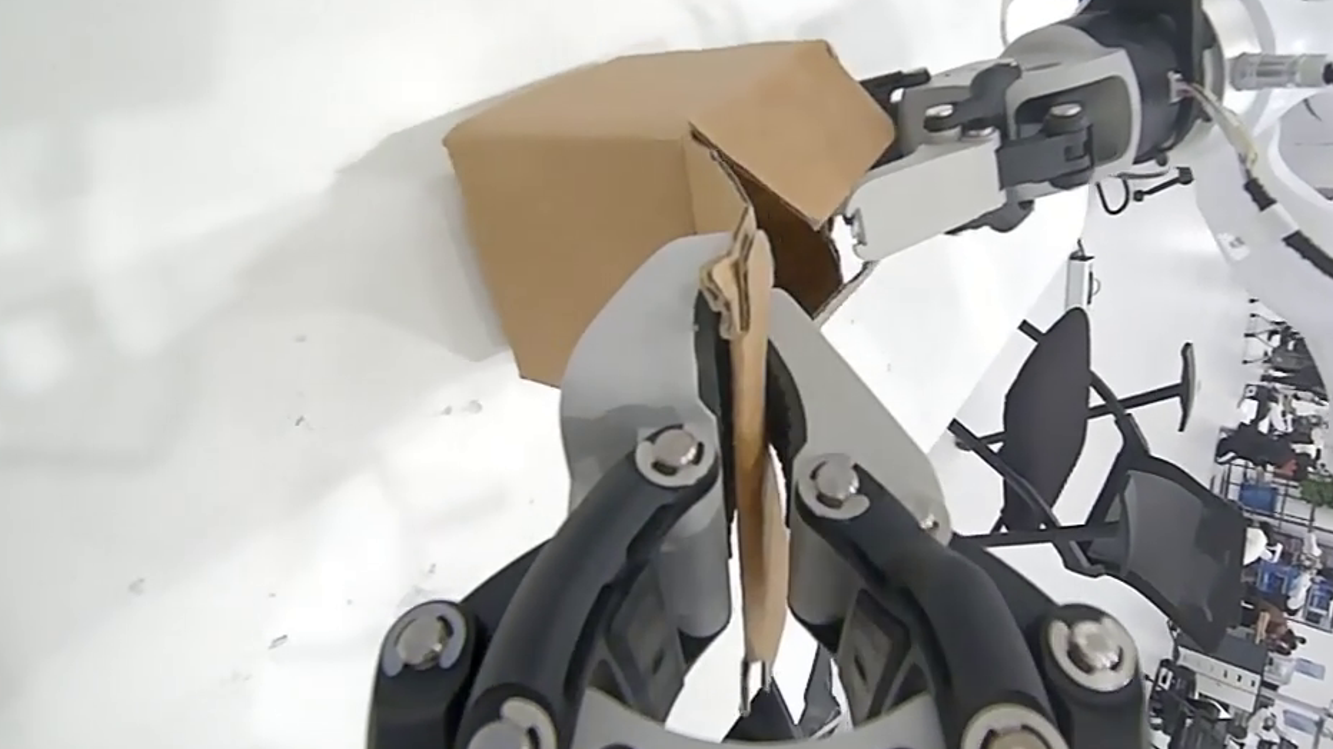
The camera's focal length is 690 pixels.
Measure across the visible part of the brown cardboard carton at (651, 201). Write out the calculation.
Physical size ≈ 12.8 cm
Opposite edges: (475, 252), (892, 134)
Size in the image = √((892 − 475)² + (252 − 134)²) = 433 px
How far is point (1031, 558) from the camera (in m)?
2.859
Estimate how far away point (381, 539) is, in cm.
20.8
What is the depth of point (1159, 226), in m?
3.393
